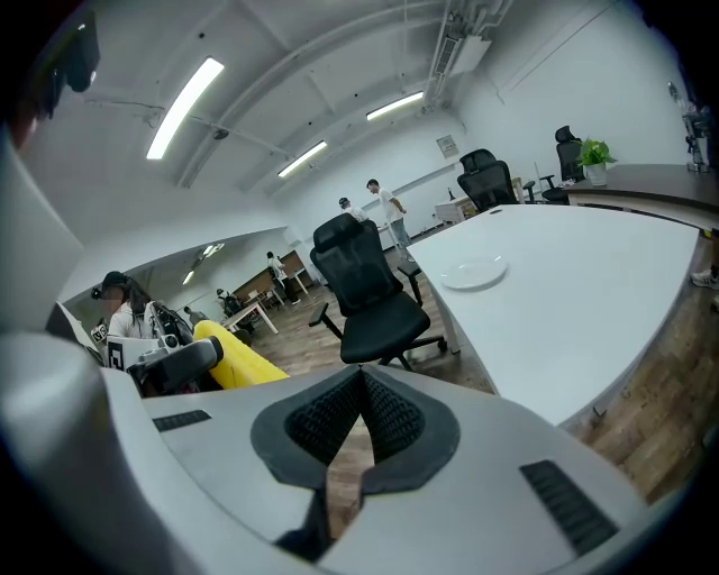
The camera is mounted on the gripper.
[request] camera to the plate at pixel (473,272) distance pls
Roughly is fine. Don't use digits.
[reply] thirty-four centimetres
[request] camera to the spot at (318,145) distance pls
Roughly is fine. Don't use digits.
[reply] two hundred seventy-eight centimetres
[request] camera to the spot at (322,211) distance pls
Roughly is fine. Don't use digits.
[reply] four hundred sixty-four centimetres
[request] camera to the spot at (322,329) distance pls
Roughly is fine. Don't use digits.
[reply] two hundred thirty-six centimetres
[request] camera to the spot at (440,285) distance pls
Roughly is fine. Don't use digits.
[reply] thirty-eight centimetres
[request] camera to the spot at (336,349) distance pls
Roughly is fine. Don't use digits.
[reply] one hundred seventy-five centimetres
